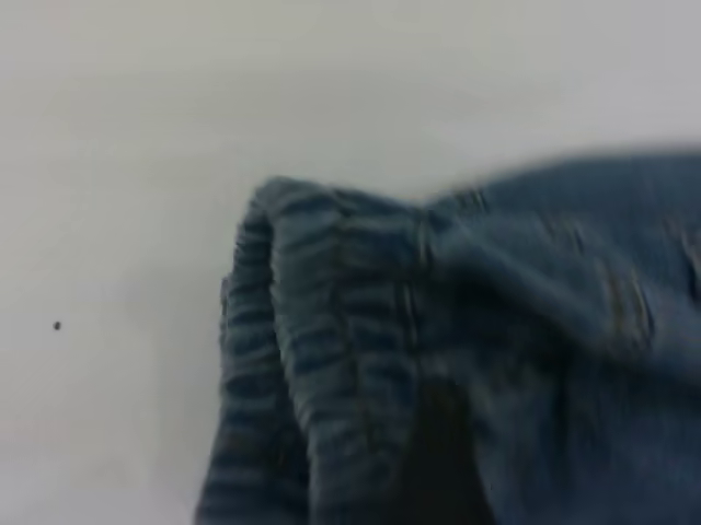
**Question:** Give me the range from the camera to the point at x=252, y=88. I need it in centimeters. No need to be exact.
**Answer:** around 24 centimeters

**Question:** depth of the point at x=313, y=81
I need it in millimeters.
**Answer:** around 247 millimeters

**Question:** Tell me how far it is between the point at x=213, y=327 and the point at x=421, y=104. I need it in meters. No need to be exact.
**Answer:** around 0.11 meters

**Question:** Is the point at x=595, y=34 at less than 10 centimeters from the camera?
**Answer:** no

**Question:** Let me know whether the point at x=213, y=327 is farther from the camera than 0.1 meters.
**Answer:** yes

